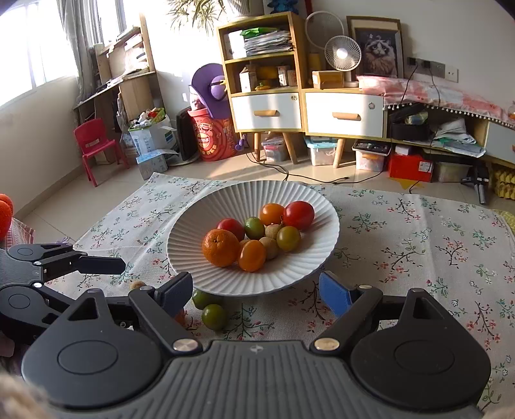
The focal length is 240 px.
the depth move for the white ribbed bowl at column 240, row 201 to reach the green fruit at column 213, row 315, relative to the camera, is closer
If the robot picked up the red tomato at column 299, row 214, it would carry it to the green fruit at column 213, row 315 by moving it to the left in the frame.
The green fruit at column 213, row 315 is the target; the vertical direction the white ribbed bowl at column 240, row 201 needs to travel in the image is down.
Toward the red tomato at column 299, row 214, the green fruit at column 213, row 315 must move in the image in this vertical direction: up.
In camera directions, the green fruit at column 213, row 315 must be moved to the yellow-orange tomato at column 253, row 255 by 0.037 m right, 0.053 m up and 0.033 m forward.
